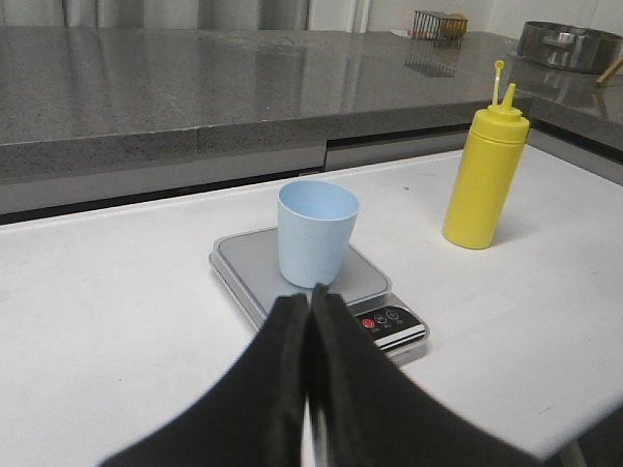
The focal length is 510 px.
Question: I want the one farther from the camera, point x=447, y=174 or point x=185, y=12.
[A] point x=447, y=174
[B] point x=185, y=12
Answer: B

Question: Which is closer: point x=415, y=232, point x=296, y=353?
[A] point x=415, y=232
[B] point x=296, y=353
Answer: B

Question: How far away from the viewer does point x=350, y=216 sit?
[A] 17.0 in
[B] 25.0 in
Answer: A

Question: distance from point x=185, y=12 to point x=415, y=232?
[A] 22.6 in
[B] 33.6 in
Answer: B

